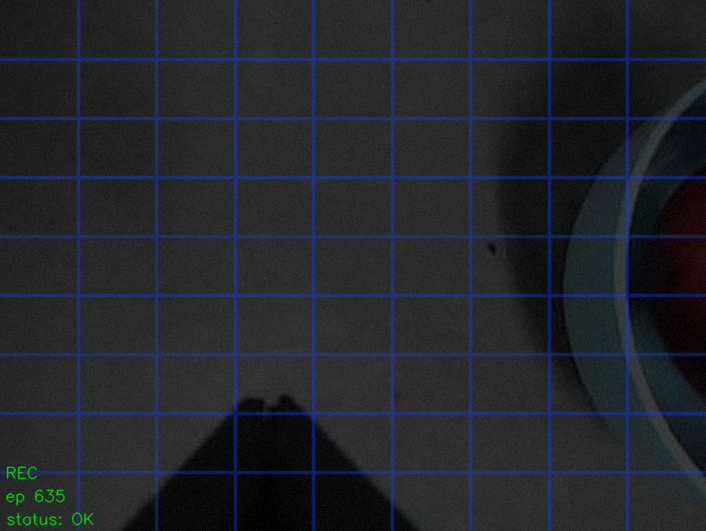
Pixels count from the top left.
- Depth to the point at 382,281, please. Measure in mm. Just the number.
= 297
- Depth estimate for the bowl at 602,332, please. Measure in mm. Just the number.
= 268
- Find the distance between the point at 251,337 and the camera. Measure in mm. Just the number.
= 282
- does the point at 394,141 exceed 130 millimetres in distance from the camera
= Yes.
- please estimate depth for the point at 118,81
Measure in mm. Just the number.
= 276
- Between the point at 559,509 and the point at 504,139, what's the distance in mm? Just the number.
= 100
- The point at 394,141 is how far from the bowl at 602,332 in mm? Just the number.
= 75
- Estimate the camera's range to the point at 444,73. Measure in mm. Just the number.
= 311
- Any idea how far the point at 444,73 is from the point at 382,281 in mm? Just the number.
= 61
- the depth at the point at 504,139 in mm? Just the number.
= 316
